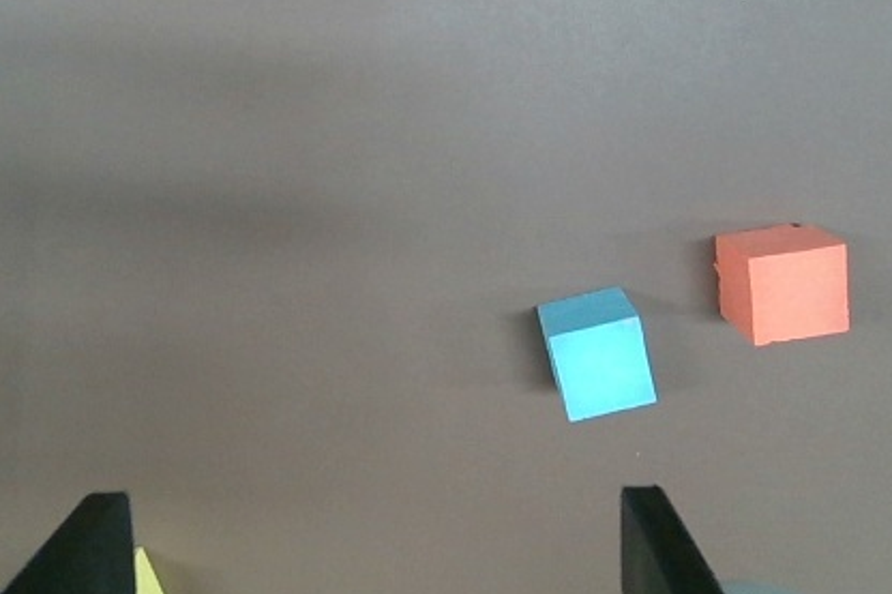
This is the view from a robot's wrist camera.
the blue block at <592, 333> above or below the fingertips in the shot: above
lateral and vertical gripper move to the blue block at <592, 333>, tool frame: 11.4 centimetres right and 6.6 centimetres down
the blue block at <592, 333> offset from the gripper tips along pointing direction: 35.1 centimetres
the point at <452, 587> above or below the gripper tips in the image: below
